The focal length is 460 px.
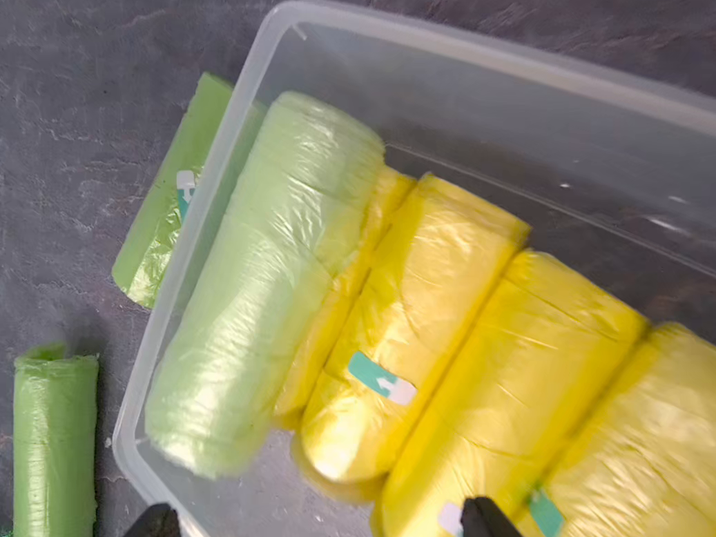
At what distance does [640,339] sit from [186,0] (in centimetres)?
31.7

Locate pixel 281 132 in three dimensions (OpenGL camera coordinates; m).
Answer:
(-0.029, 0.046, -0.168)

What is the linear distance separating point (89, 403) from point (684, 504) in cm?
33.4

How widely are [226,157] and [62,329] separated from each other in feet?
0.853

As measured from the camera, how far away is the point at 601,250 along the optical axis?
0.216 meters

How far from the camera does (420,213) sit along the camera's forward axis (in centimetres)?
19.4

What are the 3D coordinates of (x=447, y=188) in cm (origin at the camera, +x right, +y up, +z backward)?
(3.5, 3.0, -19.2)

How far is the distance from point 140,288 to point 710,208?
27.5 centimetres

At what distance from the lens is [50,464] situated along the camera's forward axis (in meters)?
0.289

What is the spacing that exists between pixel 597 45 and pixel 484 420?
161 mm

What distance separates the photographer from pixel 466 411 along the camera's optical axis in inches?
7.30

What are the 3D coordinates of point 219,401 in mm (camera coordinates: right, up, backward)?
(-53, -47, -171)

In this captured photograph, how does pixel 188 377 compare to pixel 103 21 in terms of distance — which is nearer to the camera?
pixel 188 377

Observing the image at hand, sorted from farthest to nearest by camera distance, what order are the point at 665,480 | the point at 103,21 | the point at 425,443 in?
the point at 103,21 > the point at 425,443 > the point at 665,480

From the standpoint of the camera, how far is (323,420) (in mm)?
205

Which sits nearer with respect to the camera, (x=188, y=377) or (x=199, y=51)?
(x=188, y=377)

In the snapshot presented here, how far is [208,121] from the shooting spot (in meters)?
0.244

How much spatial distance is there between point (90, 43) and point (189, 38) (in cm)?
10.1

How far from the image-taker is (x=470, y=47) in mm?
147

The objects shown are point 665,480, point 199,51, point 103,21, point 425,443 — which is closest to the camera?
point 665,480

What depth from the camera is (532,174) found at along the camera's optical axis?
227mm

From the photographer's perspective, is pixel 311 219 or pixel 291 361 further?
pixel 291 361

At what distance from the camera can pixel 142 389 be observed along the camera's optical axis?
191 mm
